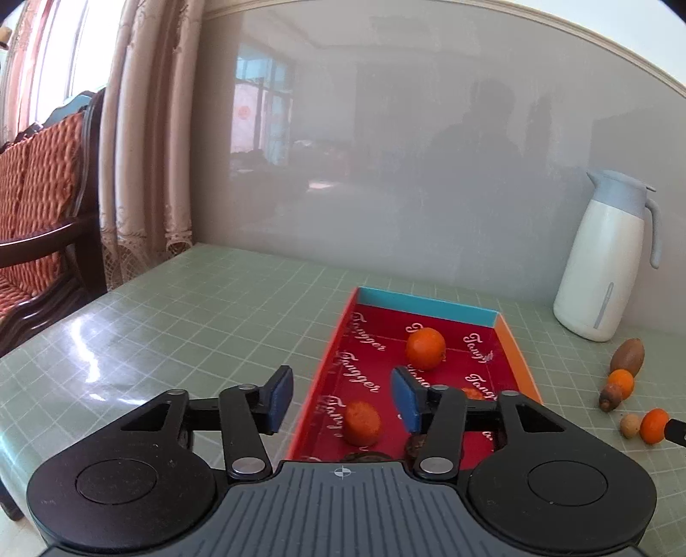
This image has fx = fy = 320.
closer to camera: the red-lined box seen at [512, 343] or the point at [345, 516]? the point at [345, 516]
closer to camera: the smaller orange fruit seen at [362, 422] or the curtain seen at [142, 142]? the smaller orange fruit
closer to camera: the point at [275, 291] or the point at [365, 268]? the point at [275, 291]
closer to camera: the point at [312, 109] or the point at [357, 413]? the point at [357, 413]
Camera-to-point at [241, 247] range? 63.6cm
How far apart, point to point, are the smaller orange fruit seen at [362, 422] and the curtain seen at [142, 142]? 61.6cm
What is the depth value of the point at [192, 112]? 54.9cm
